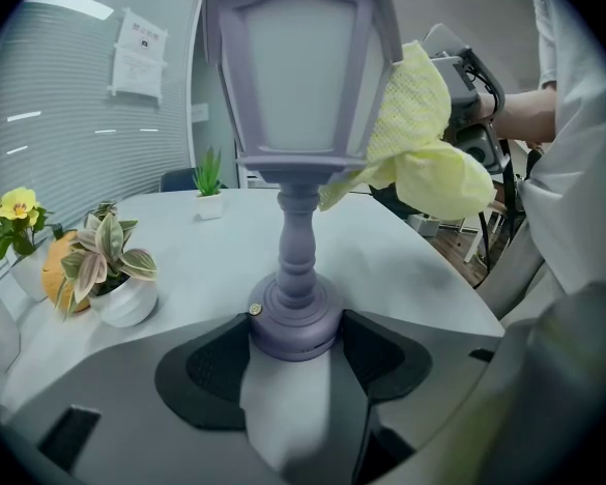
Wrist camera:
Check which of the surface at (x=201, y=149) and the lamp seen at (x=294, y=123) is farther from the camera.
the surface at (x=201, y=149)
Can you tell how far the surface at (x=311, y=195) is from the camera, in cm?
4.7 cm
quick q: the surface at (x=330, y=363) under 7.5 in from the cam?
yes
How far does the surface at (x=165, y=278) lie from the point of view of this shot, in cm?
13.4 cm
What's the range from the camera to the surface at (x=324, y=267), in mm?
173 mm
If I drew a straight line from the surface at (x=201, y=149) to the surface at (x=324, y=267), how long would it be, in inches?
84.0 in
